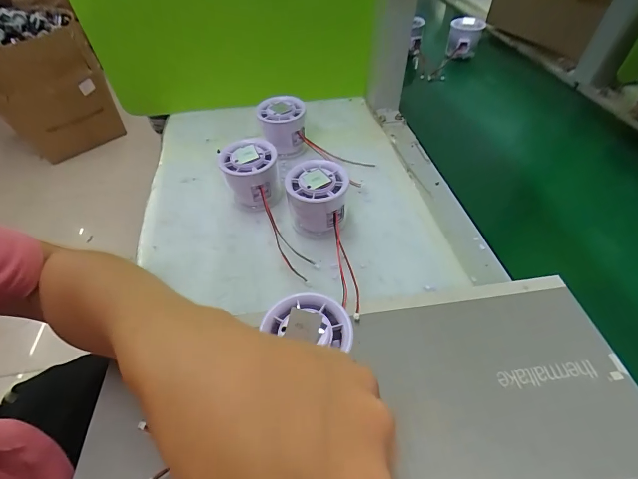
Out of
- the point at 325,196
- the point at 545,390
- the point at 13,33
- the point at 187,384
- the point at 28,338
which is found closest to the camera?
the point at 187,384

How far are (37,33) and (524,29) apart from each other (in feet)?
5.814

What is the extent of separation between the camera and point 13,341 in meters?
1.110

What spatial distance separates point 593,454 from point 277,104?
16.00 inches

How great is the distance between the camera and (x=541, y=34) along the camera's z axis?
0.722m

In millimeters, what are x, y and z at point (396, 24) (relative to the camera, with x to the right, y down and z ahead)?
(98, -272, 432)

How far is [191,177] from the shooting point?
39.9cm

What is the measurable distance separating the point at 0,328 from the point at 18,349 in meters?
0.085

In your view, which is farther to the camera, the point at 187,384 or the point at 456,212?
the point at 456,212

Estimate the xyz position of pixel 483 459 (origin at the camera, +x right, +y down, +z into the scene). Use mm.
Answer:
(100, 133, 206)

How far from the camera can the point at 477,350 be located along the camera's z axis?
0.820ft

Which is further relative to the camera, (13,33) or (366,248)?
(13,33)

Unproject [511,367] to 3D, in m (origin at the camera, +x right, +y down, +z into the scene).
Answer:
(0.136, 0.090, 0.240)

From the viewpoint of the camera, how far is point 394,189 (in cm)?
38.1

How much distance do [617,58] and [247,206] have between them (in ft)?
1.916

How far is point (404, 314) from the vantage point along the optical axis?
0.893 ft

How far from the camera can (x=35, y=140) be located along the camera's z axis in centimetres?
160.3

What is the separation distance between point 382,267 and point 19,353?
135.6cm

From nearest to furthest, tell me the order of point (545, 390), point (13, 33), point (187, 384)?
point (187, 384) < point (545, 390) < point (13, 33)

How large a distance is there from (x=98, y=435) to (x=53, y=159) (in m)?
1.835

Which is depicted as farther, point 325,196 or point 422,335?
point 325,196

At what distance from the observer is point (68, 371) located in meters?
0.446

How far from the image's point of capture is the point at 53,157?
1615mm
